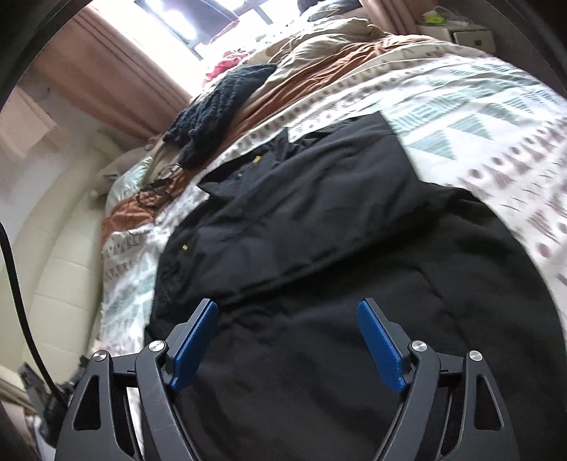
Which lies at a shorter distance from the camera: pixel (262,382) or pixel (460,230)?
Pixel (460,230).
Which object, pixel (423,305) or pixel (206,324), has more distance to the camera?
Pixel (423,305).
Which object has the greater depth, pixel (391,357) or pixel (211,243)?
Pixel (211,243).
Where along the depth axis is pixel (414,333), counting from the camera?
13.2 cm.
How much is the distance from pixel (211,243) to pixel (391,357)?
32.8 cm.
